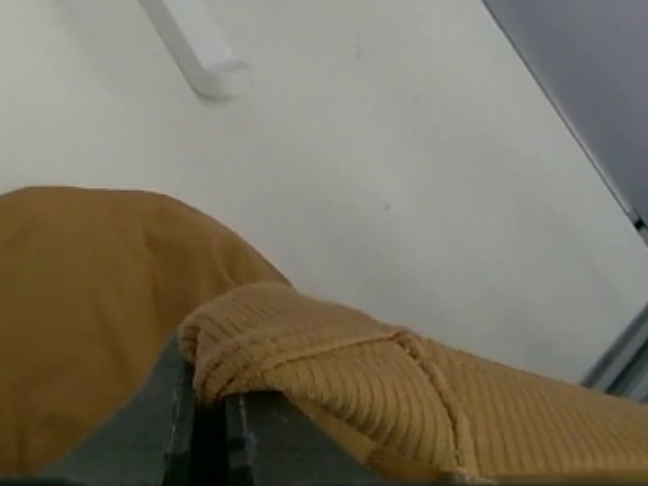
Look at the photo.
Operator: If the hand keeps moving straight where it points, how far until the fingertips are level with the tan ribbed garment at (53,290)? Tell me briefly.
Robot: The tan ribbed garment at (53,290): 15.8 centimeters.
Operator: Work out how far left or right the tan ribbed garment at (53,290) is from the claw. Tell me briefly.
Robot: Close to 8.9 centimeters to the left.
